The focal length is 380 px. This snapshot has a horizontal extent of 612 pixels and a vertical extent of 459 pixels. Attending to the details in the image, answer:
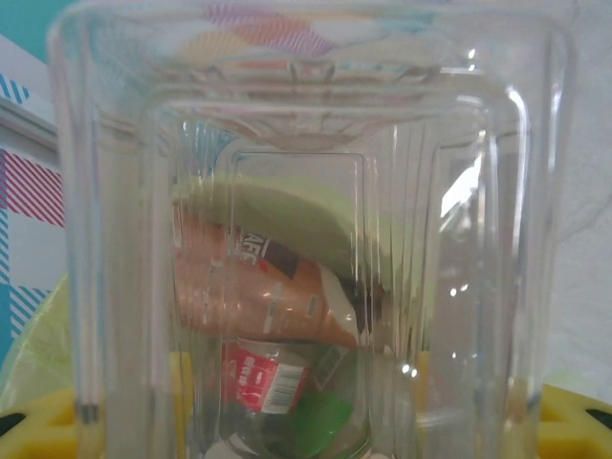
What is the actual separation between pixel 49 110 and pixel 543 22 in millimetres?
603

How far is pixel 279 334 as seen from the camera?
21.6 centimetres

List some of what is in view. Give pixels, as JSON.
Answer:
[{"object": "bottles", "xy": [257, 287]}, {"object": "clear plastic bottle", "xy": [306, 191]}]

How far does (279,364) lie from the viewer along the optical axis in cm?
21.7

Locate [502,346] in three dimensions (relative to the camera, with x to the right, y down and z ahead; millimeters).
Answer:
(199, 114, 366)

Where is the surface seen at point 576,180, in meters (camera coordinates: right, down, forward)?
(0.287, -0.053, 0.387)

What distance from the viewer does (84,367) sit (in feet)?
0.807

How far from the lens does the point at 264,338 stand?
216 millimetres

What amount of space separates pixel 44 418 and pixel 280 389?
17.2 centimetres

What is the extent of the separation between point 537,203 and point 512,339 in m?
0.147

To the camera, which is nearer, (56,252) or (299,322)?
(299,322)

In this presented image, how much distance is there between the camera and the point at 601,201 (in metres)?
0.372

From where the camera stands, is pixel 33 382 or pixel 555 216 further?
pixel 555 216

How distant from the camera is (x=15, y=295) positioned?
0.332 meters

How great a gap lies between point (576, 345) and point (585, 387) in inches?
1.42

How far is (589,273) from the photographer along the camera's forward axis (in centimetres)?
35.8

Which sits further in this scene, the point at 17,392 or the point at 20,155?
the point at 20,155

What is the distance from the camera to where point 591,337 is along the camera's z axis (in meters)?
0.344
